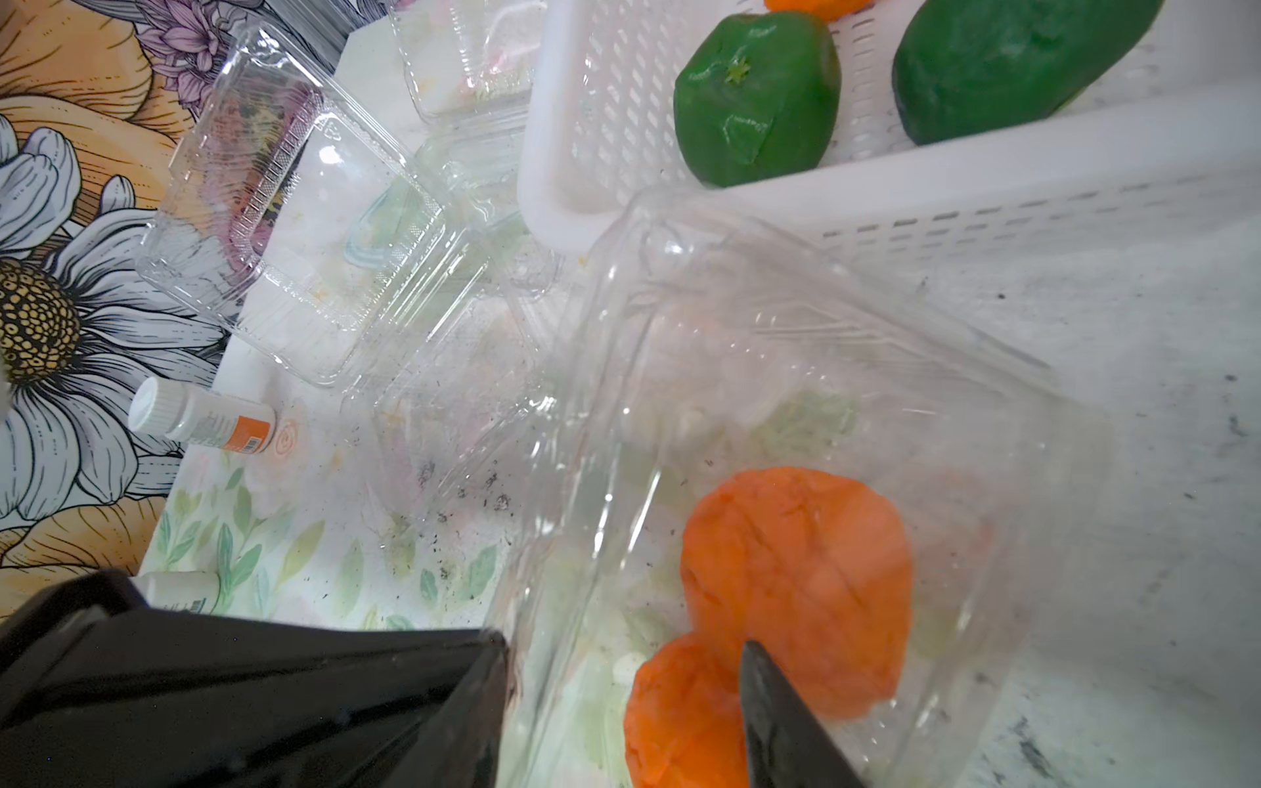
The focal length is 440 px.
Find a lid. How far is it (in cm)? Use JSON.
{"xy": [155, 412], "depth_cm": 32.3}
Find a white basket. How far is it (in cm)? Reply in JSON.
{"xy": [1145, 162], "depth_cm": 8.7}
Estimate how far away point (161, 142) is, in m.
0.488
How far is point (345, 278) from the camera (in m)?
0.399
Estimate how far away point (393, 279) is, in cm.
36.5
